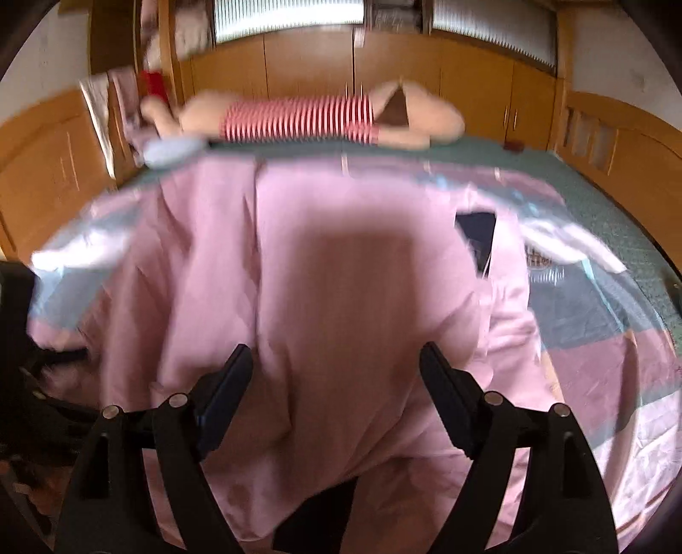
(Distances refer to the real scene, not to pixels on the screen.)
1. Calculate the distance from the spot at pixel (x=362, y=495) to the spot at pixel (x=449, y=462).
5.7 cm
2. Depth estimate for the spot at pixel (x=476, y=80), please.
77.4 cm
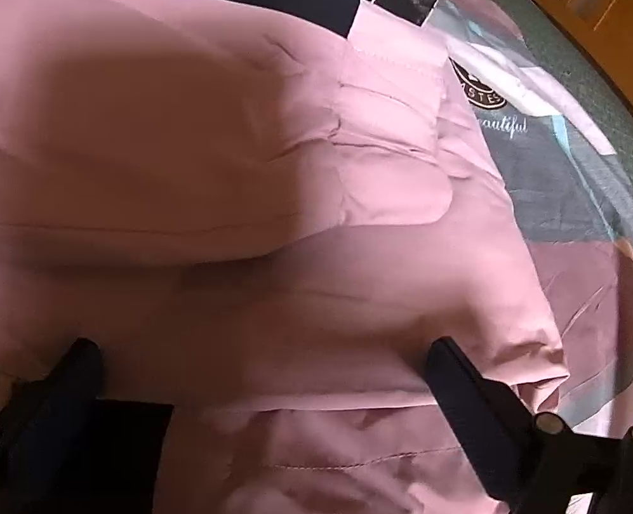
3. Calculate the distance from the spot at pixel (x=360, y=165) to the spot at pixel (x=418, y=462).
9.1 cm
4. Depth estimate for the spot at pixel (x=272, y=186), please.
10.8 cm
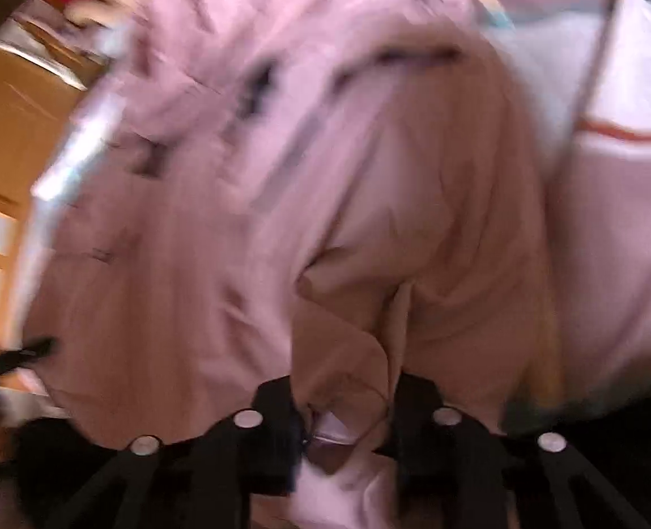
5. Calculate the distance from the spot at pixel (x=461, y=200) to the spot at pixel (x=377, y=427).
7.4 cm
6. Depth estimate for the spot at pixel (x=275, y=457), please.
6.6 cm
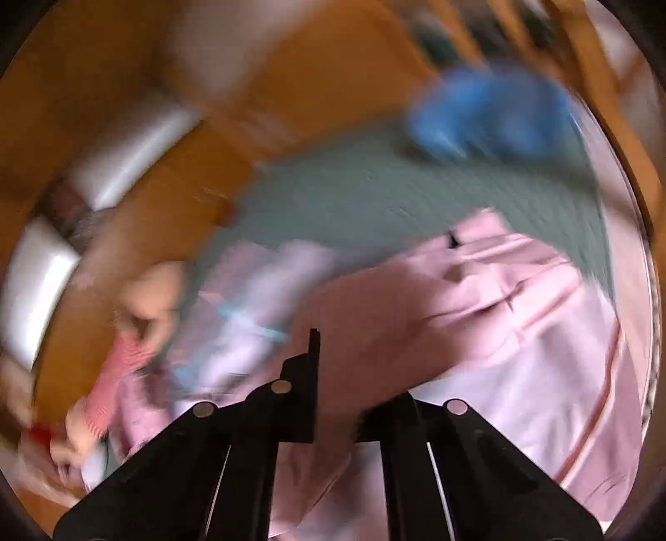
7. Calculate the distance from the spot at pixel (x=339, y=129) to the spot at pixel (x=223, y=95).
55.4 cm
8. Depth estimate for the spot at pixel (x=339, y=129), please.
75.8 cm
